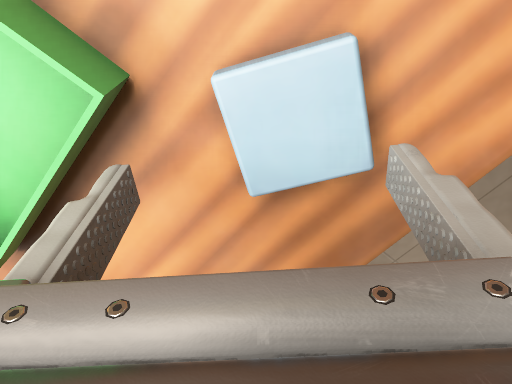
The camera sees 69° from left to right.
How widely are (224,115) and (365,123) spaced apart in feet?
0.223

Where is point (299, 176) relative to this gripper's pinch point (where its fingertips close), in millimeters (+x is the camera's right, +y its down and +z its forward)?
(21, 0, 31)

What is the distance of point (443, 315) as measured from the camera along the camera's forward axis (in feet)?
0.211

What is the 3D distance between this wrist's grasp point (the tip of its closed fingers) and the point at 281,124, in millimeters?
32

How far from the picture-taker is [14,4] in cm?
15.4

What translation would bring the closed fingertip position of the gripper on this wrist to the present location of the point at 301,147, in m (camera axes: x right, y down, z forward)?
(0.021, -0.015, 0.022)

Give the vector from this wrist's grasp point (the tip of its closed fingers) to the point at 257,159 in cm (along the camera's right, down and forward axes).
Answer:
(-0.1, -0.9, 2.6)

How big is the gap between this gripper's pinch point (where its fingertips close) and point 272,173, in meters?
0.031

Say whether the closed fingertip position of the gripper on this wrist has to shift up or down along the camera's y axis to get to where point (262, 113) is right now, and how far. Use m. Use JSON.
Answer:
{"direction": "up", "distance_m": 0.030}

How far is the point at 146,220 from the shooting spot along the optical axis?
0.747ft

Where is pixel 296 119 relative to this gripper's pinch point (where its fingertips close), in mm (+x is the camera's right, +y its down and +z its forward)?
(18, -27, 15)

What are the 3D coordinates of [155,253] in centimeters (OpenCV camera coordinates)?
(-6.5, 4.0, 24.1)

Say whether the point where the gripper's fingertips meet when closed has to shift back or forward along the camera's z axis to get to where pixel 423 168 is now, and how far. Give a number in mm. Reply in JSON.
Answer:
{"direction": "back", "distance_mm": 29}

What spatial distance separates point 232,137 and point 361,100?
64 millimetres

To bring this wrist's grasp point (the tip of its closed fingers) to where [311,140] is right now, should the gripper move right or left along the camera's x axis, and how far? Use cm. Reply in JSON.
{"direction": "right", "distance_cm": 2.6}

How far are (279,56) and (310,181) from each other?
65 mm

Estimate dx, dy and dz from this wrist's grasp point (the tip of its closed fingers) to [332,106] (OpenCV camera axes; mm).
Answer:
(35, -33, 11)

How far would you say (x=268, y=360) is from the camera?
60mm

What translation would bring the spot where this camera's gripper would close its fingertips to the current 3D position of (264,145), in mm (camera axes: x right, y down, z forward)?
(3, -16, 22)

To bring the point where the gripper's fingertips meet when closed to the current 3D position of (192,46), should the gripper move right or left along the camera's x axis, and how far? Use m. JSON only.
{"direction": "left", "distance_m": 0.031}
